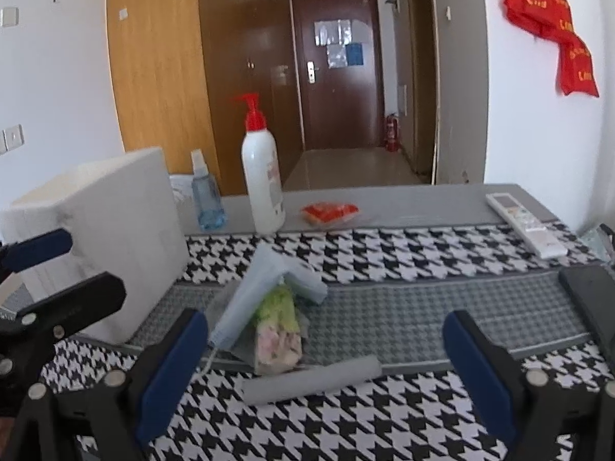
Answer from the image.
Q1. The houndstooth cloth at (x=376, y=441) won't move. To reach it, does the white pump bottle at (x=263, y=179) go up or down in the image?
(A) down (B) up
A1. (A) down

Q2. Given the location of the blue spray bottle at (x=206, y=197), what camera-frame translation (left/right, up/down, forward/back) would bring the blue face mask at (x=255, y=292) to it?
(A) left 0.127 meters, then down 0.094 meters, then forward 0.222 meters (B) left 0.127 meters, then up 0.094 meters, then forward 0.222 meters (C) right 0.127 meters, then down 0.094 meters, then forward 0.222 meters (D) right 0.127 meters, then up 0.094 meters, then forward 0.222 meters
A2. (B) left 0.127 meters, then up 0.094 meters, then forward 0.222 meters

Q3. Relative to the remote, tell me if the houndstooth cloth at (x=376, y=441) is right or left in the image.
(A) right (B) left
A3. (B) left

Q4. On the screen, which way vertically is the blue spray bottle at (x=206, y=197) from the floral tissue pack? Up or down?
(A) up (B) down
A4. (A) up

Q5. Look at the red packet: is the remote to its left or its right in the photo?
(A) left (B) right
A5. (B) right

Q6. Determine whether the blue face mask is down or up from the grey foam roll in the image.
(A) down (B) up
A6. (B) up

